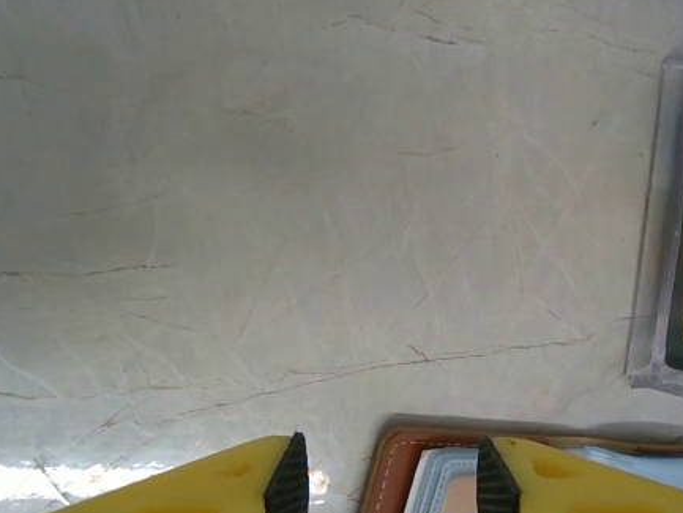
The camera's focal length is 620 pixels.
How much larger is the depth of the point at (328, 267) than that of the point at (527, 452)? Report lengths in millimetres. Number only.
Answer:
63
Depth estimate for the point at (284, 152), please. Report lengths in millimetres. Number only.
Answer:
133
How distant is the point at (52, 103) from the point at (24, 163)? Report lengths in millimetres. Number only.
Answer:
12
